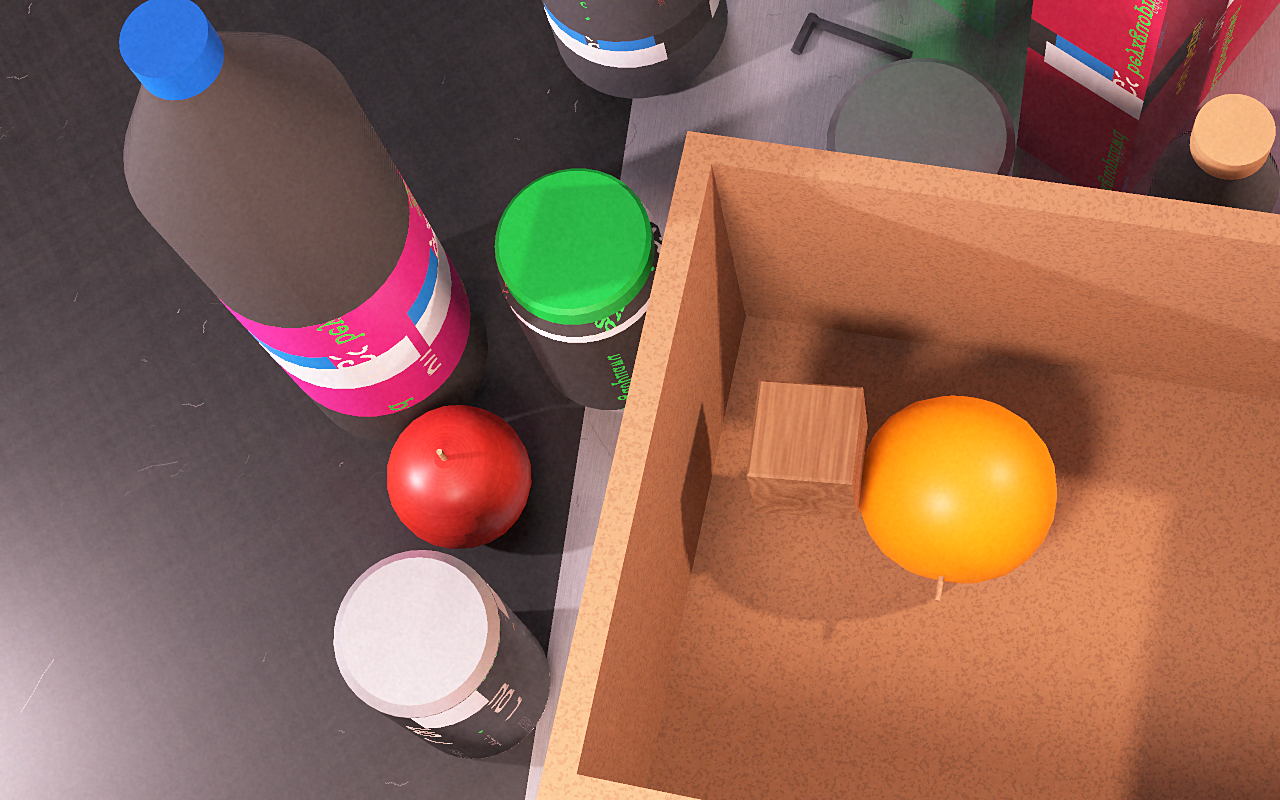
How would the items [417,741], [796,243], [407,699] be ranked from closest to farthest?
[407,699]
[796,243]
[417,741]

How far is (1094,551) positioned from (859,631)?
0.108m

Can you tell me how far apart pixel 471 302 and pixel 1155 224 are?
0.322 meters

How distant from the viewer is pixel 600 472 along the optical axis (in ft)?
2.976

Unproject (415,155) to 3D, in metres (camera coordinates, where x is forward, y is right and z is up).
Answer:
(0.971, -0.110, 0.119)

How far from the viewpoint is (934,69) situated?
90.9 cm

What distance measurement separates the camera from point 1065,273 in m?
0.790

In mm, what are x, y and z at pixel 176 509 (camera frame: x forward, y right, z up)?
(930, -217, -51)

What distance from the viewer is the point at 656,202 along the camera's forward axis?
94.5 cm

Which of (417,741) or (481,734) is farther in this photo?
(417,741)

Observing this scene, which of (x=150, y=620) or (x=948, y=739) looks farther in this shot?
(x=150, y=620)

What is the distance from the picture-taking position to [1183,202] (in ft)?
2.401

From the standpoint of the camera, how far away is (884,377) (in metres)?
0.901

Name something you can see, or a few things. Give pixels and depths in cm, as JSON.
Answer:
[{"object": "bottle", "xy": [297, 219], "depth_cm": 70.4}, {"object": "block", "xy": [807, 449], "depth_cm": 79.5}]

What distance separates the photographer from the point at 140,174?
0.703 meters

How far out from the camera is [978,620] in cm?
86.1

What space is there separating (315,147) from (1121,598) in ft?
1.305

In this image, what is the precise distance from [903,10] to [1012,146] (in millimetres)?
106
